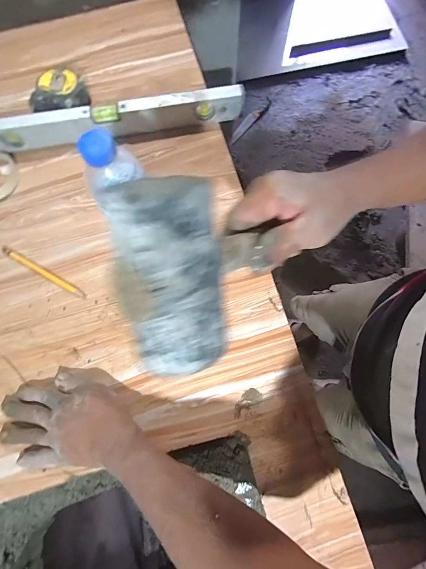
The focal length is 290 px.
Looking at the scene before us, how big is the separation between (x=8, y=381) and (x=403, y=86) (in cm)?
248.3

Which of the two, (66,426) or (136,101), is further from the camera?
(136,101)

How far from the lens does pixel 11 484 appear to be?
0.383 m

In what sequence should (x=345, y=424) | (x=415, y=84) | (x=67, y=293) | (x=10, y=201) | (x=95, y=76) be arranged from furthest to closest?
(x=415, y=84)
(x=345, y=424)
(x=95, y=76)
(x=10, y=201)
(x=67, y=293)

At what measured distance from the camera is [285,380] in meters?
0.403

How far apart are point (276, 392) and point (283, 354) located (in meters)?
0.053

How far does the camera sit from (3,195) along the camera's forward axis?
1.610 ft

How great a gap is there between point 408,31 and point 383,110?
65.5cm

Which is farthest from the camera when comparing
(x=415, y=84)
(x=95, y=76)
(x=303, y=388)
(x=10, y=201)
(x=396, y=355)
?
(x=415, y=84)

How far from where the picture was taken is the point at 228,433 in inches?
15.30

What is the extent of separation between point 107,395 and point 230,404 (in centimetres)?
16.6

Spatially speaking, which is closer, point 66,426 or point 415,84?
point 66,426

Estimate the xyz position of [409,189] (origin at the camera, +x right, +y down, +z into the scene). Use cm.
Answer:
(19.1, -9.2, 27.8)

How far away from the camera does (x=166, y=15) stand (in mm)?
605

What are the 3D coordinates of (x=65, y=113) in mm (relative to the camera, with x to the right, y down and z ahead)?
(-242, -279, 469)

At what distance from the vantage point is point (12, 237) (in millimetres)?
474

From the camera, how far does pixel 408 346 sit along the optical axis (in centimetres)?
29.0

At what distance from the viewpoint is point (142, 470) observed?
1.003 feet

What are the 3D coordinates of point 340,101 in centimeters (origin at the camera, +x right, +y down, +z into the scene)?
(79.6, -113.4, 178.2)

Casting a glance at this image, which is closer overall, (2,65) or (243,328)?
(243,328)

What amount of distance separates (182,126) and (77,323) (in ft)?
1.261

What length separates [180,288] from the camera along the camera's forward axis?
0.496 feet

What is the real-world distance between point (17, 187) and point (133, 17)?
0.447 metres
